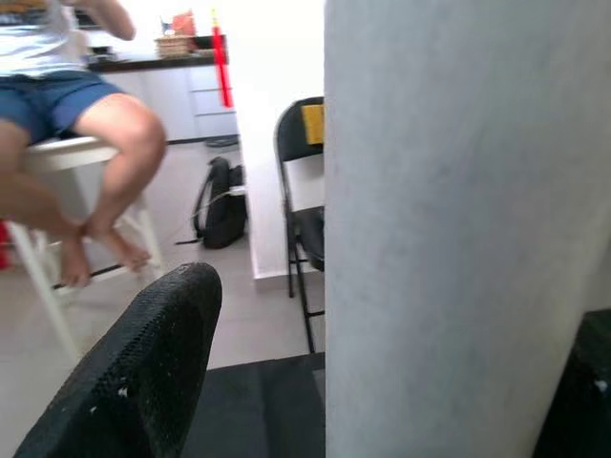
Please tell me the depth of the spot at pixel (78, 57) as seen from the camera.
I'd estimate 102.8 centimetres.
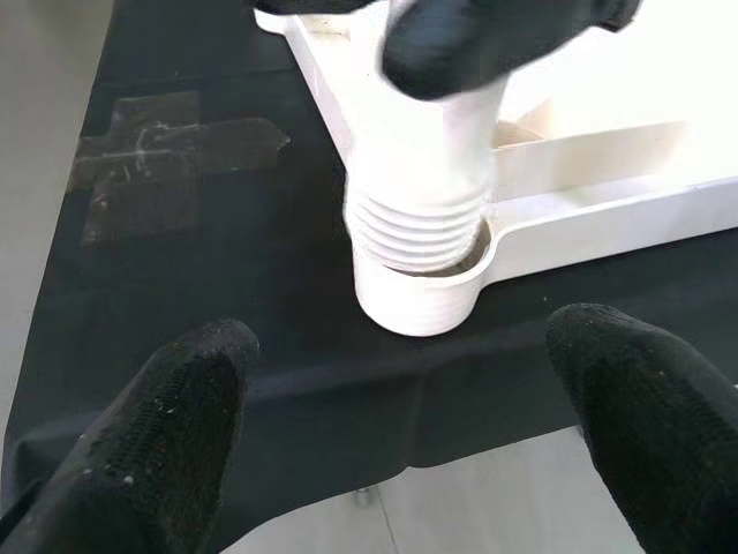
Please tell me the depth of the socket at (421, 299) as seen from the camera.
I'd estimate 20.7 centimetres.
